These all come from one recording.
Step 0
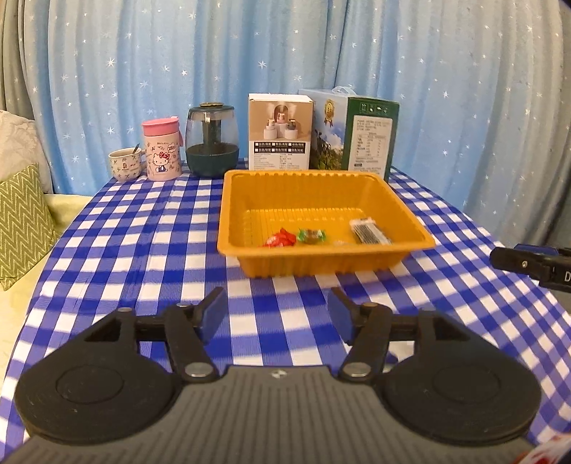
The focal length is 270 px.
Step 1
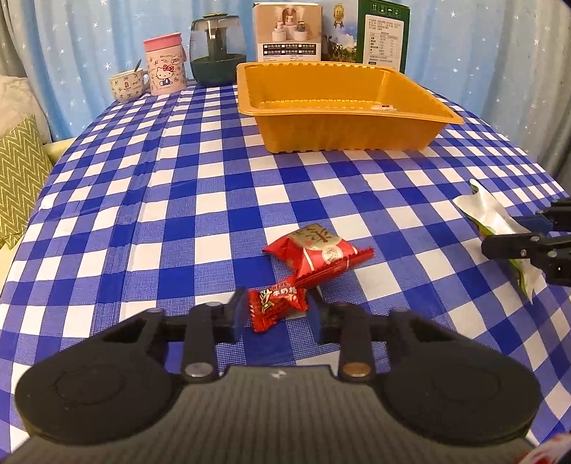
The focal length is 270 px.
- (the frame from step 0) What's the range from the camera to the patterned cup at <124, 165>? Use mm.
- 541mm
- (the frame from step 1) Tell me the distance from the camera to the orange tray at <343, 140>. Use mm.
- 293mm
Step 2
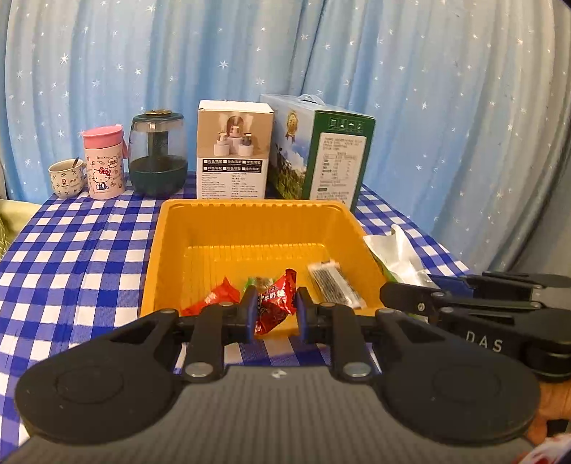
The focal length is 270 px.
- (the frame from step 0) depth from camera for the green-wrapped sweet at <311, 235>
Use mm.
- 390mm
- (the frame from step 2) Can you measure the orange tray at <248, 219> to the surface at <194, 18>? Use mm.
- 605mm
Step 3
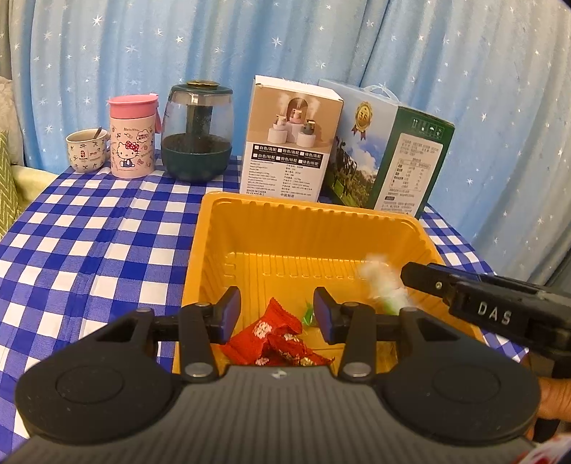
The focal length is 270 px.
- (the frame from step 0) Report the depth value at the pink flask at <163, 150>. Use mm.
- 545mm
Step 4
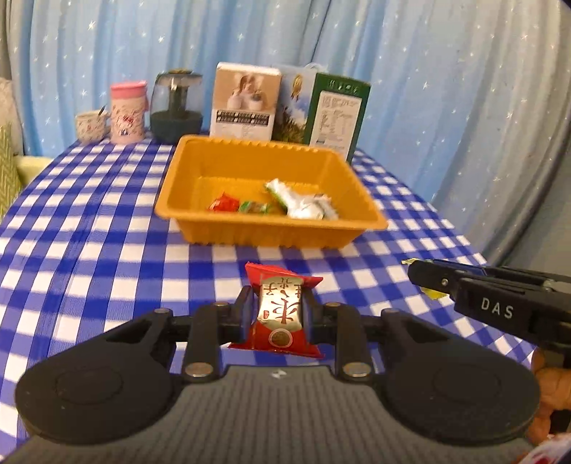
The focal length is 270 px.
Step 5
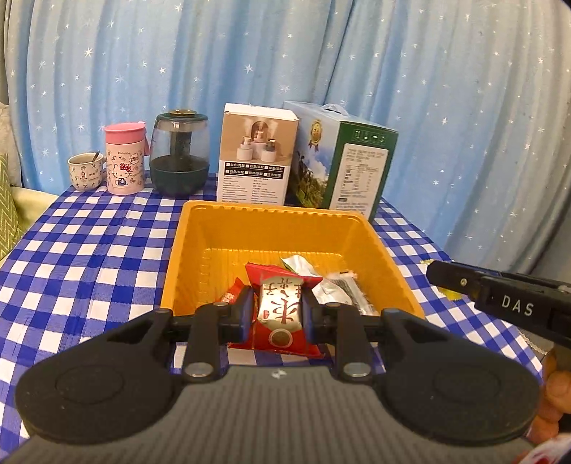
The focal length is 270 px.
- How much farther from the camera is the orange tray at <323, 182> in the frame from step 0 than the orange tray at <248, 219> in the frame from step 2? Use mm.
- 76mm
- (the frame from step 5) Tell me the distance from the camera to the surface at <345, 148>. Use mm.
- 414mm
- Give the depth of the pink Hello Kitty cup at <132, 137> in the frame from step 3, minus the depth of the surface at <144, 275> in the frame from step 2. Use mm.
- 59mm
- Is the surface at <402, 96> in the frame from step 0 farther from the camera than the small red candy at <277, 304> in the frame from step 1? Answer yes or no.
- yes
